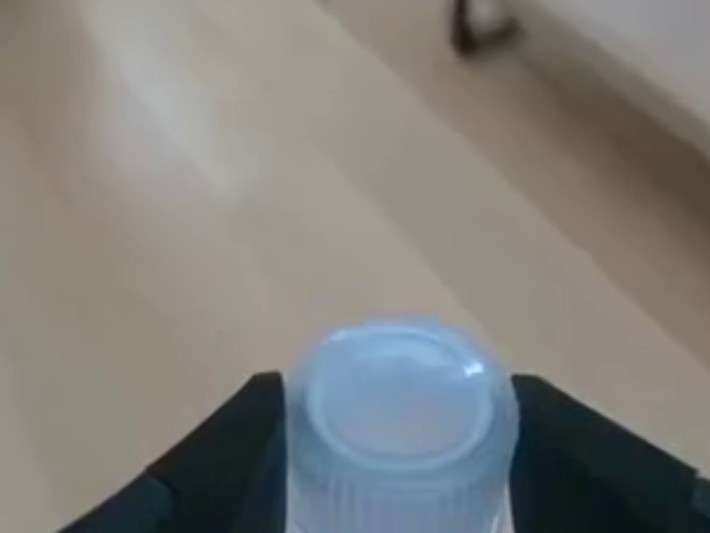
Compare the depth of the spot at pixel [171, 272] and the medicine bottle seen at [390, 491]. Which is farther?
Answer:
the spot at pixel [171, 272]
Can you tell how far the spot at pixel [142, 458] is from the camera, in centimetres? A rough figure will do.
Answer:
approximately 23 cm
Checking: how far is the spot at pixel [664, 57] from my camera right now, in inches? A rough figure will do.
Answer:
approximately 10 in
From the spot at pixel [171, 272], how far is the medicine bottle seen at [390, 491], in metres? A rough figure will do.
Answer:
approximately 0.19 m
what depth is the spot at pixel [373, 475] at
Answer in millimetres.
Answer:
approximately 101 mm
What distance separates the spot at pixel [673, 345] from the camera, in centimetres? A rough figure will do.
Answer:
approximately 25 cm
